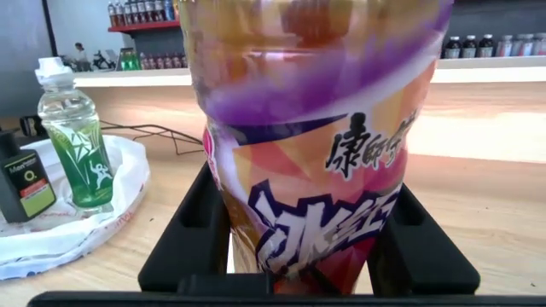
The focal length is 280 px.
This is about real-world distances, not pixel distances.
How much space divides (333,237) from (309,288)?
2.2 centimetres

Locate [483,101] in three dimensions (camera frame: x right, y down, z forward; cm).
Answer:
(34.5, -8.5, 44.8)

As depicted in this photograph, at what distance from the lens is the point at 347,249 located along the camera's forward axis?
0.08 m

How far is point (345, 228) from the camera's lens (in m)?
0.07

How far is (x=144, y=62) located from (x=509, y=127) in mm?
2019

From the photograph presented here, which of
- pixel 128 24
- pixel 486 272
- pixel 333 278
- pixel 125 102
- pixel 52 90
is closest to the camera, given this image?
pixel 333 278

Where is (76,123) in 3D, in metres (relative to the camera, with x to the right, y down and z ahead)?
(-0.260, -0.040, 0.367)

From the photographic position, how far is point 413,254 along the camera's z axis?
2.71 inches

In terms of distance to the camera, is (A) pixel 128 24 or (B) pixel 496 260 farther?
(A) pixel 128 24

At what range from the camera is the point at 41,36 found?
0.59 m

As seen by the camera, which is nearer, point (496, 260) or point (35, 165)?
point (496, 260)

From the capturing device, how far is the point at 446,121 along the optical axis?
48.0 centimetres

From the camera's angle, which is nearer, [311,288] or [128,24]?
[311,288]

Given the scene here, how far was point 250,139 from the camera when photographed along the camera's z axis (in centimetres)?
6.3

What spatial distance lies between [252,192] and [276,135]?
0.02 m

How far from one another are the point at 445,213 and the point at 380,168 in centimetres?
37.1

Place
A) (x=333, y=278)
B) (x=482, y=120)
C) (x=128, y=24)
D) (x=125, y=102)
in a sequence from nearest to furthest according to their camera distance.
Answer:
(x=333, y=278), (x=482, y=120), (x=125, y=102), (x=128, y=24)

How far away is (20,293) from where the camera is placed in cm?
30.0

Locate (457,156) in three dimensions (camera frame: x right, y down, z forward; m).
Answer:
(0.336, 0.006, 0.498)

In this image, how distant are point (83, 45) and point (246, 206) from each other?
3.72 m

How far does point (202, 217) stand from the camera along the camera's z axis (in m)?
0.09

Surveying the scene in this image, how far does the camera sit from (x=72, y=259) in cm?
32.8
